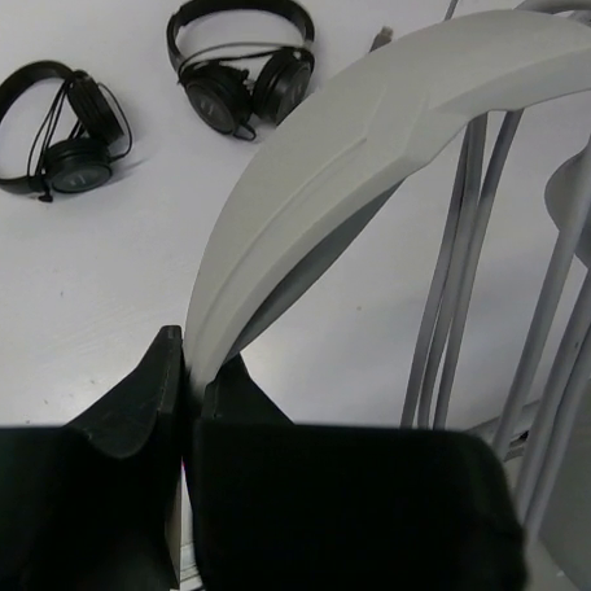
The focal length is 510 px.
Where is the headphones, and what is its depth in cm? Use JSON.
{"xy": [219, 97], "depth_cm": 48.8}
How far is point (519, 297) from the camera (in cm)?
47.9
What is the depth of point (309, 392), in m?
0.483
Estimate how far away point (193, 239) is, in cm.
52.4
